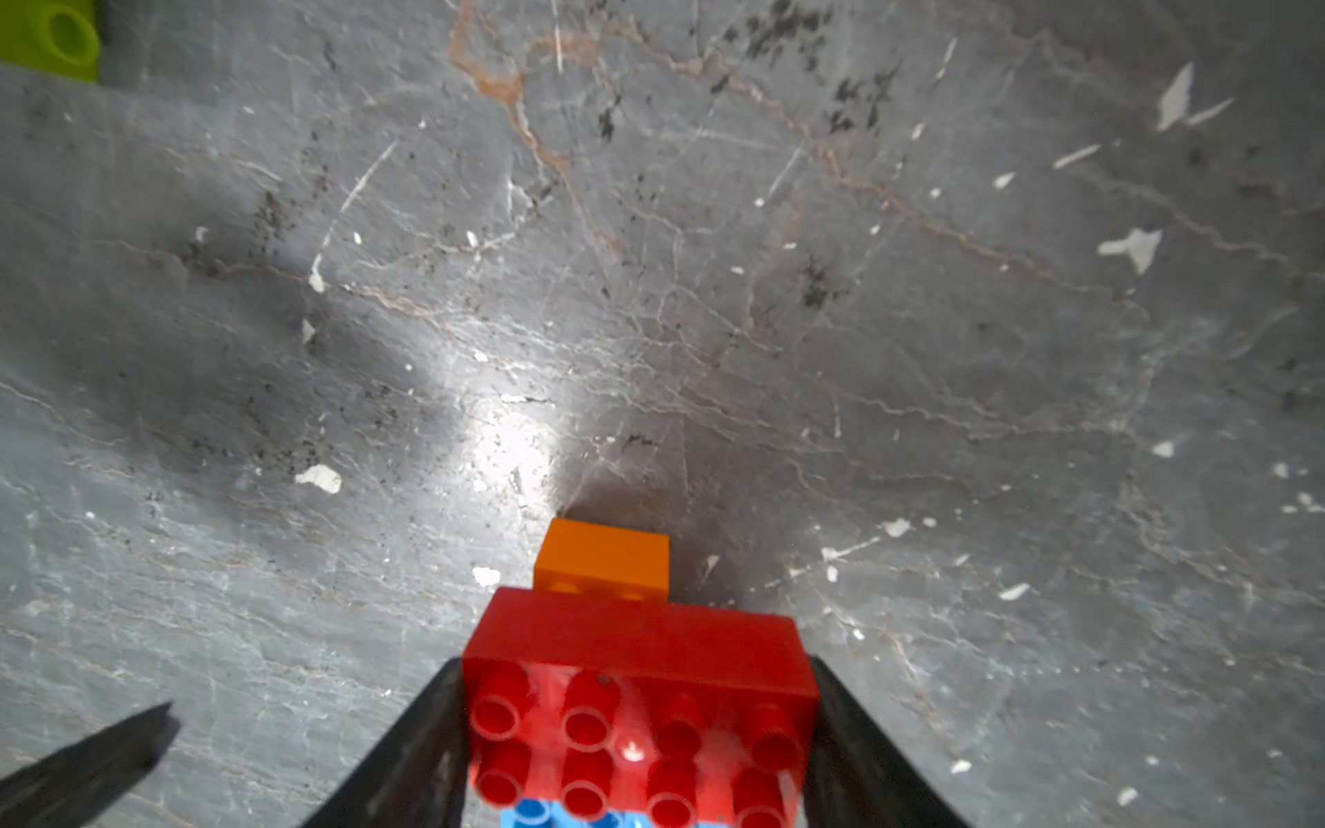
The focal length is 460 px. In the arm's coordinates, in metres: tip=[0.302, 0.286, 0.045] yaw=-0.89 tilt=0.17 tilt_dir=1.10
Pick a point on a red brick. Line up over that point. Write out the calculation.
Red brick: pixel (638, 704)
Where the gripper would land: (643, 680)
Gap right in the picture ≈ -0.001 m
Gap up in the picture ≈ 0.006 m (measured in the arm's xy plane; from this camera angle, the point appears below the landing spot)
Picture right, in the arm's axes = (cos(yaw), sin(yaw)) = (cos(-0.89), sin(-0.89)) = (0.629, -0.777)
Picture up, in the arm's axes = (-sin(yaw), cos(yaw)) = (0.777, 0.629)
Move = gap right × picture right + gap up × picture up = -0.001 × (0.629, -0.777) + 0.006 × (0.777, 0.629) = (0.004, 0.005) m
New position = tip + move = (0.302, 0.286) + (0.004, 0.005) = (0.306, 0.291) m
Distance to move = √(0.004² + 0.005²) = 0.006 m
Lined up already (within 0.02 m)? 0.006 < 0.02, so yes
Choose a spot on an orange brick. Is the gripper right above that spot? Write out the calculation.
Orange brick: pixel (602, 560)
Where the gripper would land: (643, 680)
Gap right in the picture ≈ -0.011 m
Gap up in the picture ≈ 0.013 m
Picture right, in the arm's axes = (cos(yaw), sin(yaw)) = (cos(-0.89), sin(-0.89)) = (0.629, -0.777)
Picture up, in the arm's axes = (-sin(yaw), cos(yaw)) = (0.777, 0.629)
Move = gap right × picture right + gap up × picture up = -0.011 × (0.629, -0.777) + 0.013 × (0.777, 0.629) = (0.003, 0.017) m
New position = tip + move = (0.302, 0.286) + (0.003, 0.017) = (0.305, 0.303) m
Distance to move = √(0.003² + 0.017²) = 0.017 m
Lined up (within 0.02 m)? 0.017 < 0.02, so yes
